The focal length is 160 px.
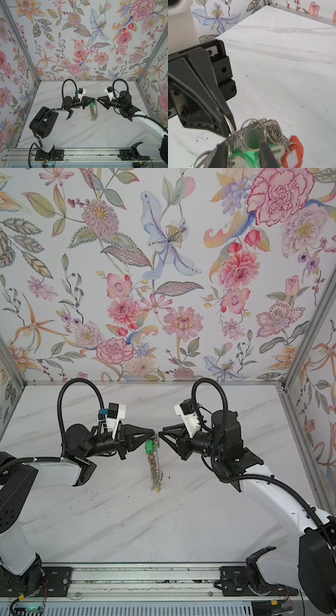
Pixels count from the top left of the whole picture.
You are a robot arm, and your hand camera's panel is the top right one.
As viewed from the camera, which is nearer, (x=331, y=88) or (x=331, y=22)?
(x=331, y=88)

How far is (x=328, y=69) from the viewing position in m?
0.43

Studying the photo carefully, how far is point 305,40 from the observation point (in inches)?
20.67

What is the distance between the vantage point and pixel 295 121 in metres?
0.37

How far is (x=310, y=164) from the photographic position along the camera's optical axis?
12.47 inches

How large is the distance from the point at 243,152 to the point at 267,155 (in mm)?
31

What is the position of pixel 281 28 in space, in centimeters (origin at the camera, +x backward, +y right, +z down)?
(-60.4, 11.1, -20.1)

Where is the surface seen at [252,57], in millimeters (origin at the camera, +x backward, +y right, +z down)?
(-546, -1, -88)

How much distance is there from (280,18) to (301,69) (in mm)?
295

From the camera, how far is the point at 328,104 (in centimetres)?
37.5

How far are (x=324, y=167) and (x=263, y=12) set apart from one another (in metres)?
0.61

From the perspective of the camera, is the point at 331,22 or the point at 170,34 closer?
the point at 170,34

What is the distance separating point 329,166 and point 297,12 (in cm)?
56.7

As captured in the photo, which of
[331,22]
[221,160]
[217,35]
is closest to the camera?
[221,160]

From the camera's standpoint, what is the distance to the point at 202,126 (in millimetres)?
144

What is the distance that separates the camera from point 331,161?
0.31 meters

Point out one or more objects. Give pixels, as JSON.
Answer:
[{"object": "keys", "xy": [293, 157]}, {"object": "split ring", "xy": [232, 133]}]

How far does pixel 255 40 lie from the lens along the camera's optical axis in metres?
0.60
